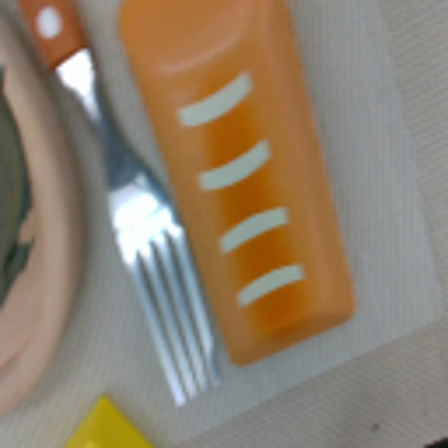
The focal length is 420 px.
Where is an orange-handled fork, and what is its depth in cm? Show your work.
Position in the image: (152, 239)
Edges: (108, 200), (157, 181)
Size in the image = sqrt((157 - 108)^2 + (200 - 181)^2) = 53 px
Real size ≈ 1.8 cm
Distance = focal length * real size / size in the image = 420 * 1.8 / 53 = 14.3 cm
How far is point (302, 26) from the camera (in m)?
0.135
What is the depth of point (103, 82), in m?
0.141
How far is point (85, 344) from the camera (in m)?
0.165
